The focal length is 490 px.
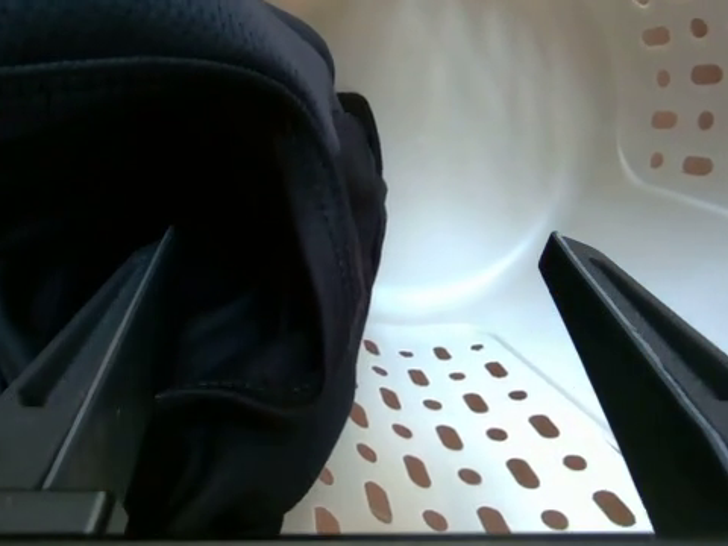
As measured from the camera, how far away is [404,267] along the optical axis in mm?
430

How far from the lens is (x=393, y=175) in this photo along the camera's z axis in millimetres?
411

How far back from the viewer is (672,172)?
1.277ft

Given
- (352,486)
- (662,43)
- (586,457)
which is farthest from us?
(662,43)

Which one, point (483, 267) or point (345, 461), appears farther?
point (483, 267)

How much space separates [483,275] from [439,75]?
174mm

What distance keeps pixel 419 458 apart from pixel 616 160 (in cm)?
30.6

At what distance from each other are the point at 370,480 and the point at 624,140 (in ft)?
1.13

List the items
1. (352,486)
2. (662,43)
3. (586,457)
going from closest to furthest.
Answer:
(352,486) < (586,457) < (662,43)

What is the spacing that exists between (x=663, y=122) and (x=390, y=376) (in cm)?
28.6

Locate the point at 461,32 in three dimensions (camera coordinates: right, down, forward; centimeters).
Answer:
(7.5, -18.7, 38.8)

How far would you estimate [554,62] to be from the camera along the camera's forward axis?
0.40 meters

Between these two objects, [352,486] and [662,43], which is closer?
[352,486]

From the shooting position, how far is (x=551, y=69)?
406 millimetres

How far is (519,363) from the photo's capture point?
1.170ft

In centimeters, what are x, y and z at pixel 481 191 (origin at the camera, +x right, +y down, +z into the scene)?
(10.1, -7.1, 43.5)

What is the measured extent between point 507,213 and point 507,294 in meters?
0.07

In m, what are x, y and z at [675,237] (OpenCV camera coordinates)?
(0.224, -0.026, 0.371)

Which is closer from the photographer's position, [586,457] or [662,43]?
[586,457]

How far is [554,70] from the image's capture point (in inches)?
15.97

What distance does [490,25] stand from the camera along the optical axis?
38.9 cm

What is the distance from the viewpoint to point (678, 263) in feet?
1.18

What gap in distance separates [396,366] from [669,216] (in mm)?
234
